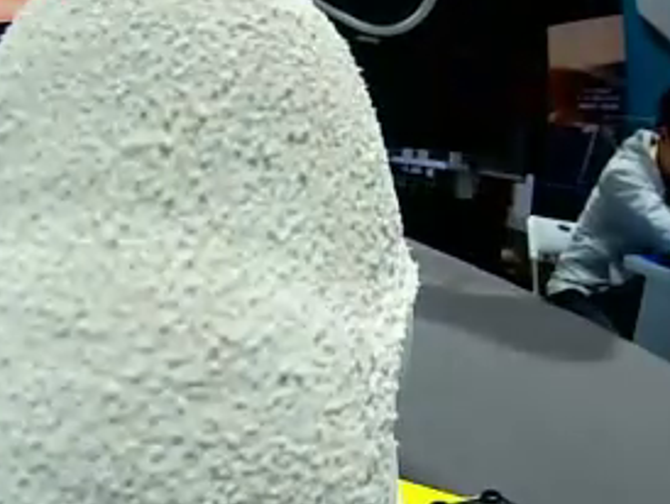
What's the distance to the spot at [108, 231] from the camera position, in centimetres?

4.9 centimetres or so.

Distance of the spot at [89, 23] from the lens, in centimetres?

Close to 5.1 centimetres.

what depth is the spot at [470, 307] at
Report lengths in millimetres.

Depth: 423 millimetres.

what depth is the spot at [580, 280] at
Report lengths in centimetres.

It's roughly 147.8 centimetres from the lens.

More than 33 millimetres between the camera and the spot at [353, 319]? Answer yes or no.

yes

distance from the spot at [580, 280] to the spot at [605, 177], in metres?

They're about 0.319 metres apart.

